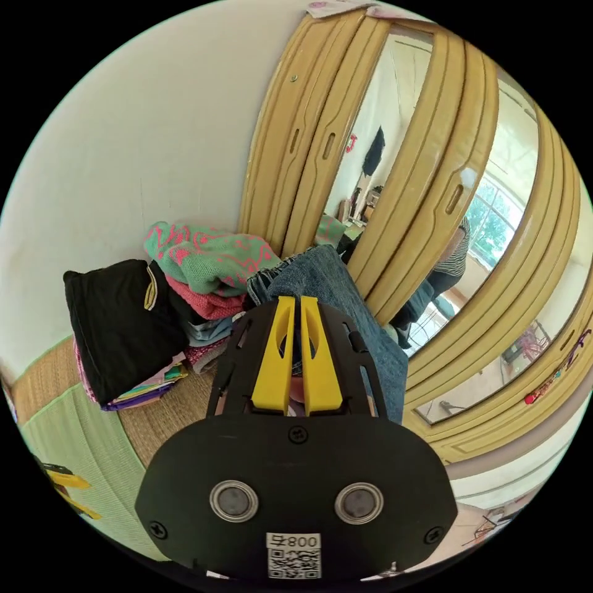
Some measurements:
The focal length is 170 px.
From the camera's viewpoint, the farther of the point at column 328, row 373 and the point at column 204, row 431 is the point at column 328, row 373.
From the camera's viewpoint, the farther of the point at column 401, row 434 and the point at column 263, row 390 is the point at column 263, row 390.
The range from the camera to the point at column 265, row 389 is 0.06 metres.
The z-distance from the camera to the point at column 210, row 425 is 0.04 metres.
The depth at the point at column 307, row 428 is 0.05 metres.
Measured point to point, the point at column 265, row 389 and the point at column 328, row 373 are 0.03 metres apart.
distance from the point at column 204, row 431 to the point at column 263, row 390 is roughly 0.03 metres
